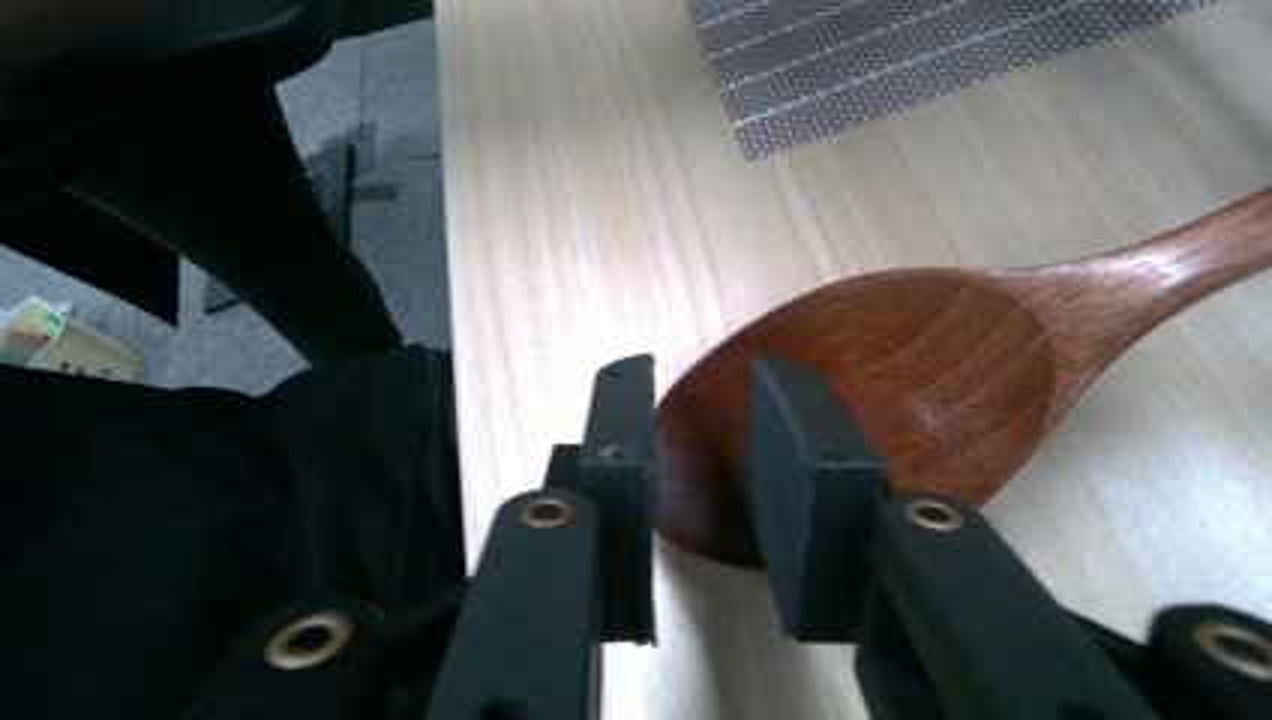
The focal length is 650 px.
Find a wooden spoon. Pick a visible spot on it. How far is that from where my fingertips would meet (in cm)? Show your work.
Where the fingertips would meet: pixel (686, 397), depth ≈ 11.2 cm
Wooden spoon: pixel (955, 352), depth ≈ 8.6 cm
Ahead = object depth - fingertip depth = 8.6 - 11.2 = -2.6 cm
Right of the fingertips ≈ 3.4 cm
Down from the fingertips ≈ -0.7 cm
Total distance = sqrt(ahead^2 + right^2 + down^2) = sqrt((-2.6)^2 + 3.4^2 + (-0.7)^2) = 4.3 cm
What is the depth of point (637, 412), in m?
0.08
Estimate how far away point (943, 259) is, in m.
0.12
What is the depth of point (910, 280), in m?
0.09
